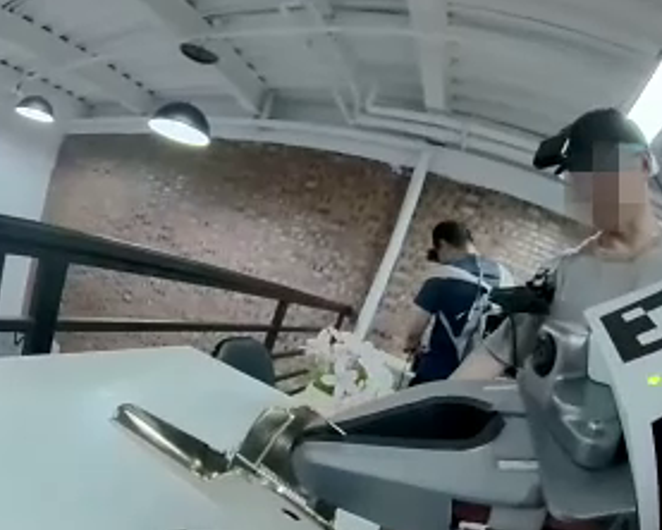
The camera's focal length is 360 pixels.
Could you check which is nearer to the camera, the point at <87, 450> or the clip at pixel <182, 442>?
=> the clip at pixel <182, 442>
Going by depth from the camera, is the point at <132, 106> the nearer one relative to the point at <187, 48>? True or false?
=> false
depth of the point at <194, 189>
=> 4.24 m
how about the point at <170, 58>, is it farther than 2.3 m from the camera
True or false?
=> true
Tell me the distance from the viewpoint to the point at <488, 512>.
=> 0.11 m
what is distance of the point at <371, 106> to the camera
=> 3.19 m
